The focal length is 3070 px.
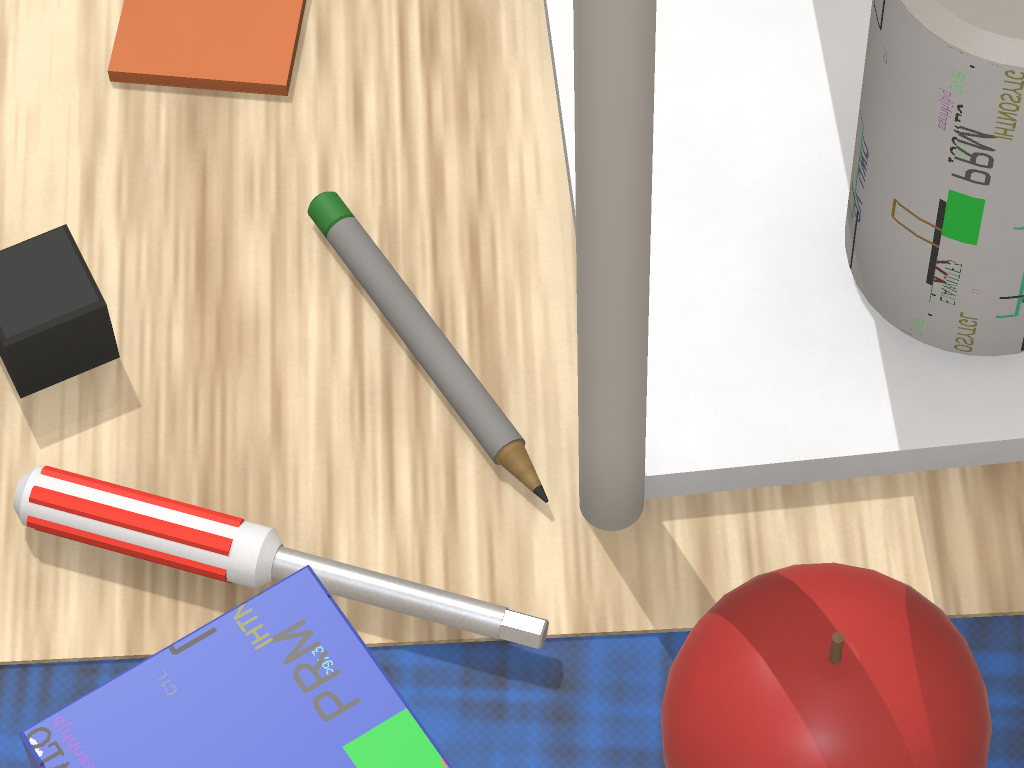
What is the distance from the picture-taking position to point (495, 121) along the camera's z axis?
79.9cm

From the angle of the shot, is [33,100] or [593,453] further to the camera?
[33,100]

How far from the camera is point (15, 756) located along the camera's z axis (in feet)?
2.329

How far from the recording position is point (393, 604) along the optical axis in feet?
2.346

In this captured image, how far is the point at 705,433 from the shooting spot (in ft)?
2.412

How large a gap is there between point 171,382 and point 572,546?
4.30 inches

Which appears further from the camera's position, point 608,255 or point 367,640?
point 367,640

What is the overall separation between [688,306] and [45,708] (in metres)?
0.183

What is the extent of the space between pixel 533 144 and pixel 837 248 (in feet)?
0.284

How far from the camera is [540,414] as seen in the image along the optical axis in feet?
2.468

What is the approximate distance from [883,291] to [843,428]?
3.4 cm

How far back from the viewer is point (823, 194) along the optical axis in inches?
30.33

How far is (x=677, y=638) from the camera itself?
721 millimetres

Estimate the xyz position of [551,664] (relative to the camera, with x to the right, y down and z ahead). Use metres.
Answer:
(0.009, 0.066, 0.719)

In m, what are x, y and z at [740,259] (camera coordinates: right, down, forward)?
(0.057, -0.031, 0.761)

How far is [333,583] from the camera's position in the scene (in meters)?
0.717

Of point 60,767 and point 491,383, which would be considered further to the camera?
point 491,383
